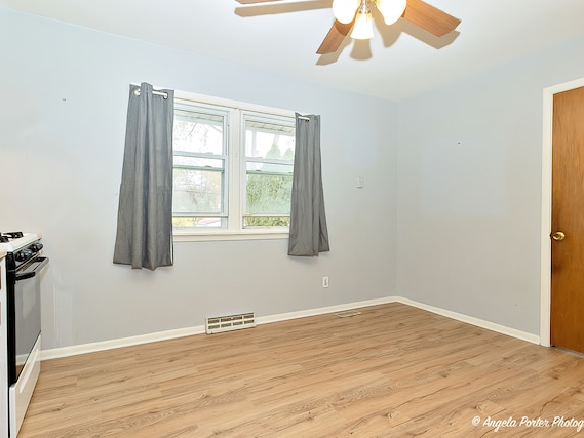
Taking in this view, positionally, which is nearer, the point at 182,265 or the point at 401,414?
the point at 401,414

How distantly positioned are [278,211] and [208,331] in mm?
1378

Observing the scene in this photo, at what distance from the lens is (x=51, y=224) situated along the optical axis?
2.58 meters

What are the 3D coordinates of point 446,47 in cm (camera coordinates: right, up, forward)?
(133, 147, 291)

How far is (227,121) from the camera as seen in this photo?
331 cm

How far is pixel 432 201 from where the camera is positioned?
3917mm

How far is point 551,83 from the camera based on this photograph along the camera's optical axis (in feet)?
9.42

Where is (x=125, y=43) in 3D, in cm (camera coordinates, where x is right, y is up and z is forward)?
(-138, 145, 281)

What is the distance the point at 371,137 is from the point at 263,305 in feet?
7.74

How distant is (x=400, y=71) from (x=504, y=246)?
6.54 ft

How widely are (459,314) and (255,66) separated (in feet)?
10.9

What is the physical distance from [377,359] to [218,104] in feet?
8.59

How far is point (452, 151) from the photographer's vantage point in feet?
12.1

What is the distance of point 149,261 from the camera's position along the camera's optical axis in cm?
284

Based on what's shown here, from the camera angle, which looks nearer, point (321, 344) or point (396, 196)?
point (321, 344)

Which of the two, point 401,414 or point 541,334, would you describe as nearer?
point 401,414

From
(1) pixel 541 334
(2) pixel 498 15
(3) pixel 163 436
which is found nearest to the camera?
(3) pixel 163 436

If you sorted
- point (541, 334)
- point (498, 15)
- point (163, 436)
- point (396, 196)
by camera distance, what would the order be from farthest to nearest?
point (396, 196) > point (541, 334) > point (498, 15) > point (163, 436)

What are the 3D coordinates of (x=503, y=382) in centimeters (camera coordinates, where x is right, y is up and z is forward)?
(141, -109, 226)

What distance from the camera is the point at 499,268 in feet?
10.7

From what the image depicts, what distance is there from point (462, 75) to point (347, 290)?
263 cm

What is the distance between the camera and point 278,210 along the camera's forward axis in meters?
3.65

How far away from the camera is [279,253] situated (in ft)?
11.7
